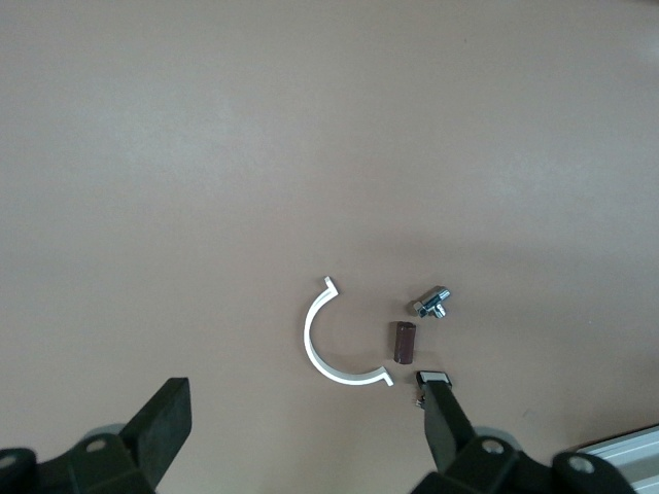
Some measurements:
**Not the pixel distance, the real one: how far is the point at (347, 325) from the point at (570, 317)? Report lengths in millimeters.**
367 mm or so.

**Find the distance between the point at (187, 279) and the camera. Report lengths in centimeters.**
About 61.5 cm.

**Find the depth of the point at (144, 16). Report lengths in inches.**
It's about 21.9 in away.

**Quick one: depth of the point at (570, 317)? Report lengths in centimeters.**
Maybe 64.9 cm.

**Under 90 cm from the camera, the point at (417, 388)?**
Yes

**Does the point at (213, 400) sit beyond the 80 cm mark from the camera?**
No

